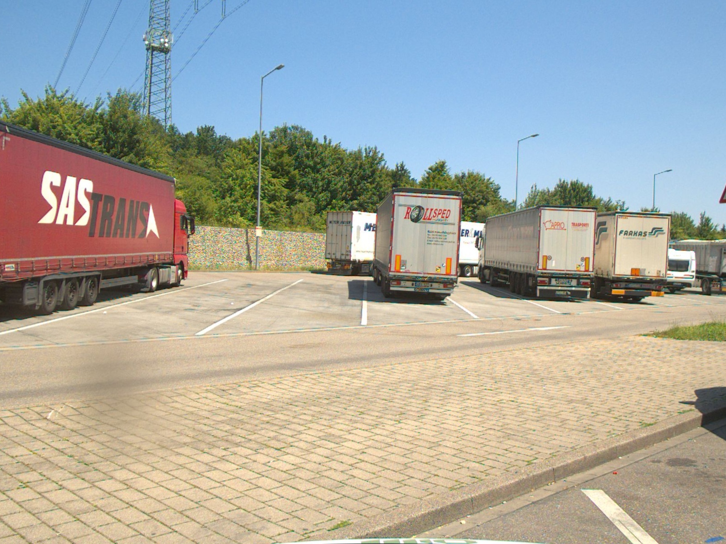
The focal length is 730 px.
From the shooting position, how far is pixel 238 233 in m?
48.1

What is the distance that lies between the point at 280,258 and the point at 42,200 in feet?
110

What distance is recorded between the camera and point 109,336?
14.7 m

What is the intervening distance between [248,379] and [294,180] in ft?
155

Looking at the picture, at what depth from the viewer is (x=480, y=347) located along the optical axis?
1354 cm

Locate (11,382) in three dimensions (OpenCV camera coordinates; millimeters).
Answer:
(-4302, 1287, 9075)

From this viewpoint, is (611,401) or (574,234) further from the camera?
(574,234)

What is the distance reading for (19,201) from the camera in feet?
51.9

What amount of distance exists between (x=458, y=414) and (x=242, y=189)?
46.0 meters

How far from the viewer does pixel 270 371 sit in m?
10.2

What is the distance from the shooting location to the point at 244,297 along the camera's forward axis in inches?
1029

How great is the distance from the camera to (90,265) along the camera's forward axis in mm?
20015

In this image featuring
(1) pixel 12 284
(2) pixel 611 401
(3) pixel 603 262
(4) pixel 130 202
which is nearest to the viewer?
(2) pixel 611 401

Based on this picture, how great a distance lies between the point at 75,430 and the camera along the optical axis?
596 cm

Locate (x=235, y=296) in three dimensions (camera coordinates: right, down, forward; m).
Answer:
(-4.52, 0.83, 26.20)

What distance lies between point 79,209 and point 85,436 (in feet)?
47.8

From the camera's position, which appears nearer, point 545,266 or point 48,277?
point 48,277

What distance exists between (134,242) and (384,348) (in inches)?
516

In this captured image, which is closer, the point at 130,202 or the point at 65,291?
the point at 65,291

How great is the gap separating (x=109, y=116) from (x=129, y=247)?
987 inches

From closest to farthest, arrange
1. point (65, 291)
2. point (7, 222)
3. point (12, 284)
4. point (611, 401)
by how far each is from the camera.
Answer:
point (611, 401) < point (7, 222) < point (12, 284) < point (65, 291)

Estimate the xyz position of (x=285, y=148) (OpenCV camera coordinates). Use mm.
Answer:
(-5884, -8949, 55789)

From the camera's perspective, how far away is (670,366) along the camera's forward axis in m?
10.7
